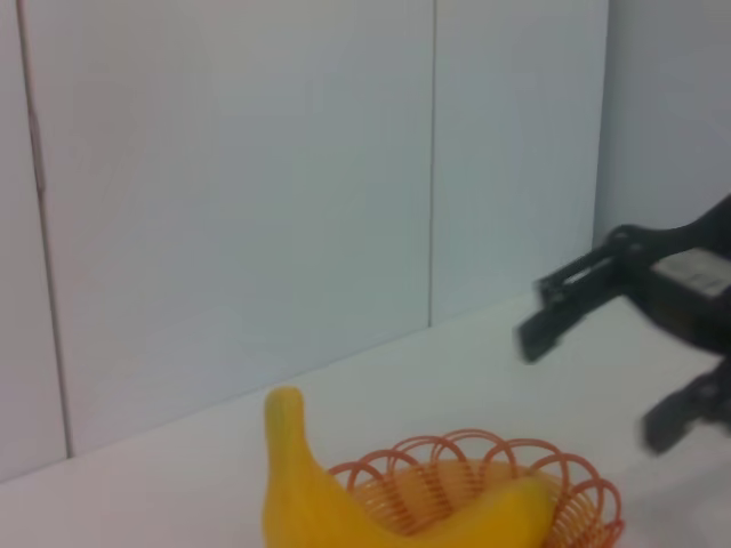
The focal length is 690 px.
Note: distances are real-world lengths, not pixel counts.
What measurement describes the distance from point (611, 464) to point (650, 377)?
0.559 ft

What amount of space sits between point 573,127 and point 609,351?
343mm

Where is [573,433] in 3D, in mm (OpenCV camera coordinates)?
(154, 112, 500)

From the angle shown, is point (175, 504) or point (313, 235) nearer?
point (175, 504)

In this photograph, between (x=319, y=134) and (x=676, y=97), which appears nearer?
(x=319, y=134)

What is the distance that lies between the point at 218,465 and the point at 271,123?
256mm

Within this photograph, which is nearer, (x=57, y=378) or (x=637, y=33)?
(x=57, y=378)

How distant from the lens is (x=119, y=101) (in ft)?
1.473

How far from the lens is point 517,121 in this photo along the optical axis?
79.1 cm

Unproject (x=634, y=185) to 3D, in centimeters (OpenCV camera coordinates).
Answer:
(36.8, -12.2, 93.3)

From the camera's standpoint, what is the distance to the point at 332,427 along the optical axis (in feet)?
1.679

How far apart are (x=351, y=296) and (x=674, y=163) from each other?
0.507 m

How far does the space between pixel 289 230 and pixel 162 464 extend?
207 mm

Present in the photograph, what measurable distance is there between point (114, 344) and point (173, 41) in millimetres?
208

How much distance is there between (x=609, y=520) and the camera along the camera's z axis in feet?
1.301

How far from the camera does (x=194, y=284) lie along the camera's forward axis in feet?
1.683

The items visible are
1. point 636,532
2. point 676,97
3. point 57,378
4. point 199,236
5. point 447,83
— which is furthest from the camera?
point 676,97

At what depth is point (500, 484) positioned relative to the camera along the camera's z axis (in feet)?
1.238

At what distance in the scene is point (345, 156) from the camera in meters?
0.601

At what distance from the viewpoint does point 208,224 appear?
20.16 inches

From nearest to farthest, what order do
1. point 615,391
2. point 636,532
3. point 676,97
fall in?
point 636,532, point 615,391, point 676,97

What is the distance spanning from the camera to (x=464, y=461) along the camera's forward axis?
385 millimetres

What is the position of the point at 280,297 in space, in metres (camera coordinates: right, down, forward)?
(-0.064, 0.017, 0.575)
